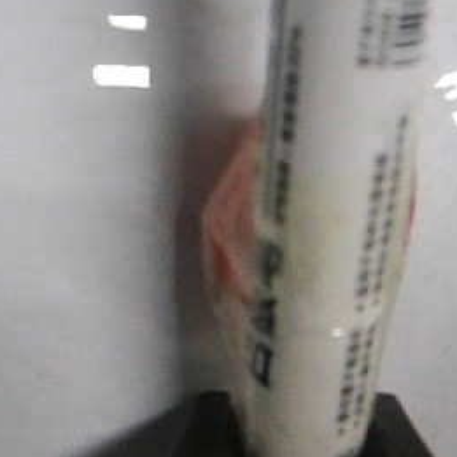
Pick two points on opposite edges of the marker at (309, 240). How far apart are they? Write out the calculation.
True size ≈ 1.7 cm
Edges: (253, 235), (403, 250)
Size in the image = sqrt((403 - 253)^2 + (250 - 235)^2) = 151 px
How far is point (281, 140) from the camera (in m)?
0.087
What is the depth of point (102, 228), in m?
0.110
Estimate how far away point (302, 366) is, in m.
0.096
